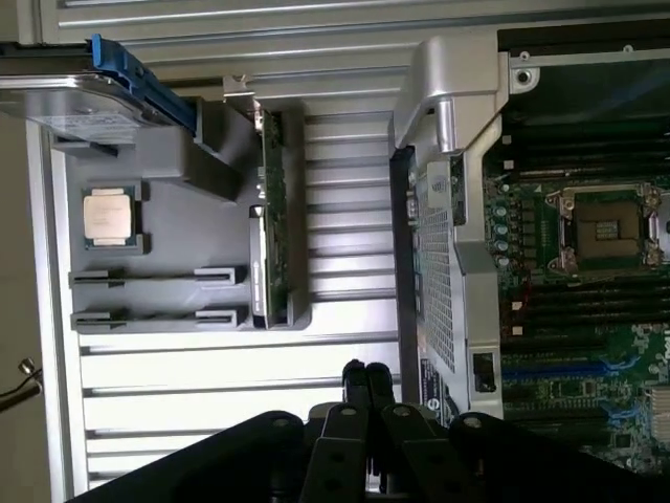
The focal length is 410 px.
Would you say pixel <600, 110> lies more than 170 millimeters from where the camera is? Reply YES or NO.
YES
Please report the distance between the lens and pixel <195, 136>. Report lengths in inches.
Its depth is about 13.1 inches.
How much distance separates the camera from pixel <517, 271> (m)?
0.352 meters from the camera.
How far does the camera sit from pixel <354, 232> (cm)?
The depth is 37.3 centimeters.
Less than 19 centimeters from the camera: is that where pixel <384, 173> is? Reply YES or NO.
NO
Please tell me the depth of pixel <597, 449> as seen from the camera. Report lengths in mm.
Estimated at 354 millimeters.
